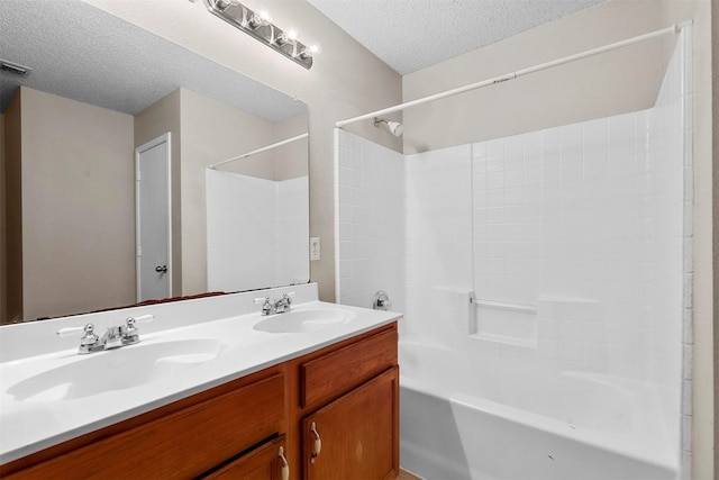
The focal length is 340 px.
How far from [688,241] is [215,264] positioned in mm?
1710

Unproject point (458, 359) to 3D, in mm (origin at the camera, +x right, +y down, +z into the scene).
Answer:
(646, 774, 2191)

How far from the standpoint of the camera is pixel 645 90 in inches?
68.1

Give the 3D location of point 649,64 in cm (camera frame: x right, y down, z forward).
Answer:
(148, -89, 172)

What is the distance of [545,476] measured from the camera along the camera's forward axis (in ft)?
4.14

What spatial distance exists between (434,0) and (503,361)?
2.06 meters

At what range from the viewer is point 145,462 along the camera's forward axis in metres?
0.66

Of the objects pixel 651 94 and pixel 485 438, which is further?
pixel 651 94

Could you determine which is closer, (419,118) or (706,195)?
(706,195)

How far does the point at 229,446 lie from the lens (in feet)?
2.59

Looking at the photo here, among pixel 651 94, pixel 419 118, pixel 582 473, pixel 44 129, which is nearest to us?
pixel 44 129

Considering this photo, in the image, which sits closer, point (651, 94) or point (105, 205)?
point (105, 205)

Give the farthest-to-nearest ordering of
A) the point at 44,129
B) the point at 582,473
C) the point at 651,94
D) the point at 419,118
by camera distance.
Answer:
the point at 419,118, the point at 651,94, the point at 582,473, the point at 44,129

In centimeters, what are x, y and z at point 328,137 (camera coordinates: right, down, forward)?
(-17, -57, 188)

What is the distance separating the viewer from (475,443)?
56.3 inches

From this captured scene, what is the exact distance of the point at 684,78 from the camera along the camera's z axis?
3.76 ft

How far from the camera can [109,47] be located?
1100 millimetres

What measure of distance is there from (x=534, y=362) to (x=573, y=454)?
77 cm

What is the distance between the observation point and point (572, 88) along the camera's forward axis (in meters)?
1.91

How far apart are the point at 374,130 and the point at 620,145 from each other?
4.44ft

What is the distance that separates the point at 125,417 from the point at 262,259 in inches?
38.2

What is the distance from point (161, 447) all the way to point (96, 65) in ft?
3.74

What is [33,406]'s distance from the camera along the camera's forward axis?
2.11ft
